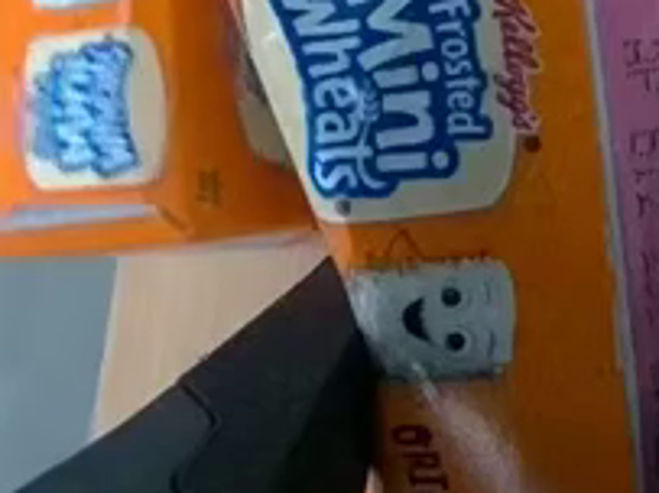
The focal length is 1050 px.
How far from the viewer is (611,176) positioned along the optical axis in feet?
0.252

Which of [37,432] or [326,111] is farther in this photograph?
[37,432]

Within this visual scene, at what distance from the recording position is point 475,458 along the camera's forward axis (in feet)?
0.289

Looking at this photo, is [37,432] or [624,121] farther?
[37,432]

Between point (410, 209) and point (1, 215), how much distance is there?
91mm

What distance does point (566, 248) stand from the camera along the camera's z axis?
7.9 centimetres

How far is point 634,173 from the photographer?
0.077 meters

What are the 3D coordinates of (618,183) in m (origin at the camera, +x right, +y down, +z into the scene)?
(0.022, -0.005, 0.077)

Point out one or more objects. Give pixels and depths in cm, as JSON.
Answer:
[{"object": "orange box", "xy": [76, 50], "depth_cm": 14.4}]

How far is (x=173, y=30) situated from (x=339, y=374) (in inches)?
2.80

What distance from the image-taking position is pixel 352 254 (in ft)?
0.272

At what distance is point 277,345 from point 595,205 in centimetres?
2.7

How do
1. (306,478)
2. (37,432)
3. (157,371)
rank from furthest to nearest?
1. (37,432)
2. (157,371)
3. (306,478)

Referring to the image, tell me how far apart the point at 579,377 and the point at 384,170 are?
0.075ft

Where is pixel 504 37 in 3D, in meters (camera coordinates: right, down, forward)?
(0.012, -0.015, 0.073)

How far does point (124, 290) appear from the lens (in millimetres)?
297

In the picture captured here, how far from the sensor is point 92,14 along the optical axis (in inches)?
5.60

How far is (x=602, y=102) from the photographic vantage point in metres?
0.075
